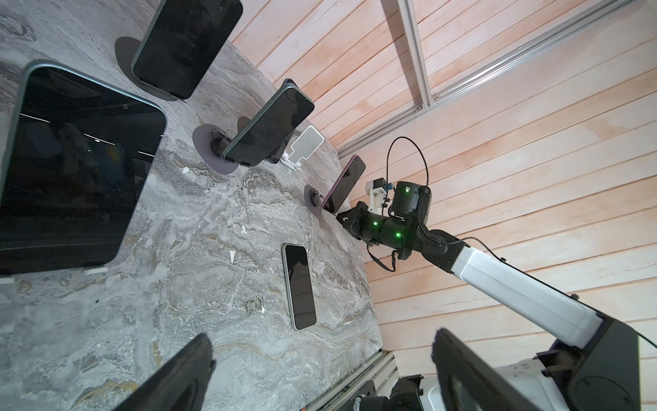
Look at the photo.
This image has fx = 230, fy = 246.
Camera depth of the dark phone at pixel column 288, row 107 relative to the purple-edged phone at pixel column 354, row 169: closer.
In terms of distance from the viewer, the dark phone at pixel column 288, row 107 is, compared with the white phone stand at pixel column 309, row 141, closer.
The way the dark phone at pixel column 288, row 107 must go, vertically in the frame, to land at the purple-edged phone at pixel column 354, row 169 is down.
